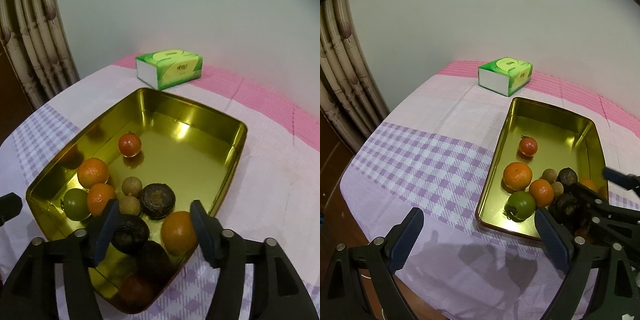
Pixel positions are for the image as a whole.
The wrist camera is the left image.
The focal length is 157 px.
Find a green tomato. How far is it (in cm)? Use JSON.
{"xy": [75, 205], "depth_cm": 14.3}
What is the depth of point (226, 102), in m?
0.274
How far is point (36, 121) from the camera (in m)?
0.300
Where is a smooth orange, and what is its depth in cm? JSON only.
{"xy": [178, 231], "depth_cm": 11.7}
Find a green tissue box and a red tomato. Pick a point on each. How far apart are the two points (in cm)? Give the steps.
Green tissue box: at (169, 67), depth: about 27.4 cm
Red tomato: at (129, 144), depth: about 19.2 cm
Offset in the image plane: about 18.0 cm
Depth offset = 27.4 - 19.2 = 8.2 cm
Distance = sqrt(offset in the image plane^2 + depth offset^2) = sqrt(18.0^2 + 8.2^2) = 19.8 cm
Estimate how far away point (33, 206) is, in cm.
13.4
